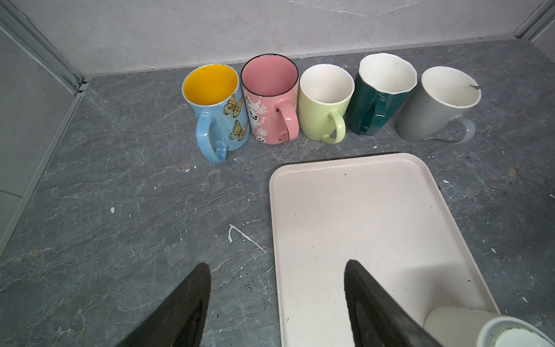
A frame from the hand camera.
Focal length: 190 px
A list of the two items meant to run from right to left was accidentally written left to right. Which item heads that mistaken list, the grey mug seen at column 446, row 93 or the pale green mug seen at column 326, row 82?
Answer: the pale green mug
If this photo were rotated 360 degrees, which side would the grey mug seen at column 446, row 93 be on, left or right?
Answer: right
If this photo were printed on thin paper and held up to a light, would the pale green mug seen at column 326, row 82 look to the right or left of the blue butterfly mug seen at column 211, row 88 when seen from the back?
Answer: left
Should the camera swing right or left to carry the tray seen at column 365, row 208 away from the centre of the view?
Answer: left
